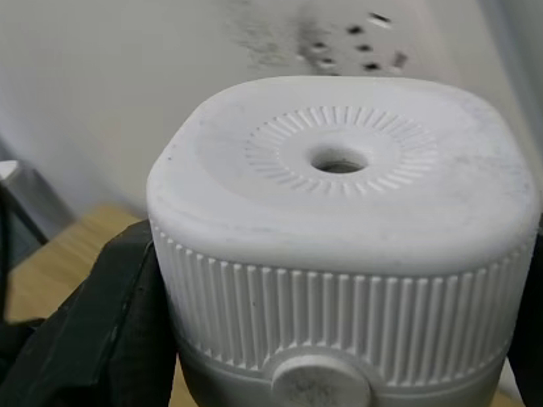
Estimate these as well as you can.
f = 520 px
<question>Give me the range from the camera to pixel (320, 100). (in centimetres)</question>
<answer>Close to 10 centimetres.</answer>
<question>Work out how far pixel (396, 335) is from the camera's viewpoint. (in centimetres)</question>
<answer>7 centimetres from the camera.</answer>
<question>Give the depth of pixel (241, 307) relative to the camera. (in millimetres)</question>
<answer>The camera is 68 millimetres from pixel (241, 307).</answer>
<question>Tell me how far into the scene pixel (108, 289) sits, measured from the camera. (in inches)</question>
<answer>The camera is 3 inches from pixel (108, 289).</answer>
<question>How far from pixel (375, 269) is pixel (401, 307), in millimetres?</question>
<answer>Straight line: 7 millimetres.</answer>
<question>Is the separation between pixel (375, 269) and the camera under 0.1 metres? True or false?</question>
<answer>True.</answer>
